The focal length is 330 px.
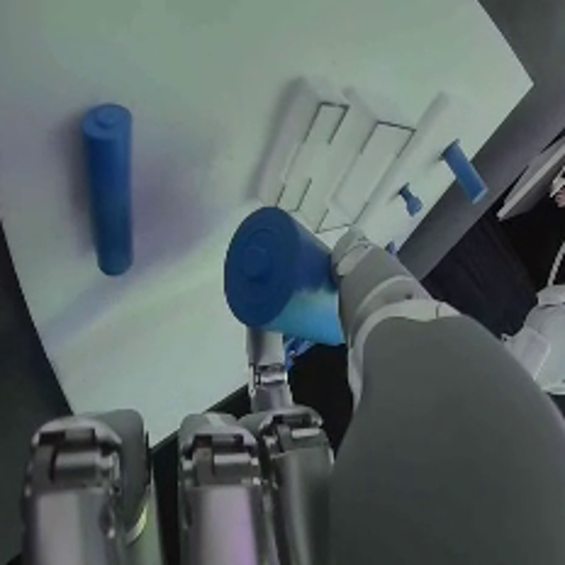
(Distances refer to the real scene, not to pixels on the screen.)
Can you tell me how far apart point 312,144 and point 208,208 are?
1.98 inches

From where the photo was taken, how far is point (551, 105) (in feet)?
1.095

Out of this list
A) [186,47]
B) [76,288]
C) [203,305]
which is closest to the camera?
[186,47]

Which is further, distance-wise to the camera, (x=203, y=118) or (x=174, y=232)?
(x=174, y=232)

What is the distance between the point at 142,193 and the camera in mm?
119

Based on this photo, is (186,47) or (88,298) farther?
(88,298)

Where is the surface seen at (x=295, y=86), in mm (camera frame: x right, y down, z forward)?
(3, -63, 127)

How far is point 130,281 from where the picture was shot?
0.146m

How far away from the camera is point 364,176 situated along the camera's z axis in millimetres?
173

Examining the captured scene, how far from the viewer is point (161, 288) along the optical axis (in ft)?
0.544

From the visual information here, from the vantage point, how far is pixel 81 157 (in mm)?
93

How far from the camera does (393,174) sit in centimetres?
21.6

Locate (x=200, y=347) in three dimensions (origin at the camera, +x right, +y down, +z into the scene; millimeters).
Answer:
(-61, 36, 241)

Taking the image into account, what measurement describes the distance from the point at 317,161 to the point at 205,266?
0.073m

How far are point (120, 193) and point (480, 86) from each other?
23.3cm

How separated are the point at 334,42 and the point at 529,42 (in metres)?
0.201

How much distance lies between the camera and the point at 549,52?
219mm

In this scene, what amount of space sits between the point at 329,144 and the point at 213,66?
61 mm

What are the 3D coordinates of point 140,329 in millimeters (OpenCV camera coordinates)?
(-79, 18, 175)

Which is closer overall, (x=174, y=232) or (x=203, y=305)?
(x=174, y=232)

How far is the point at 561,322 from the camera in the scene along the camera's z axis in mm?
251

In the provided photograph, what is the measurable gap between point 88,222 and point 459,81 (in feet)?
0.685

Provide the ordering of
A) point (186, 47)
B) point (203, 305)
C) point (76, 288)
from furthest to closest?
point (203, 305), point (76, 288), point (186, 47)
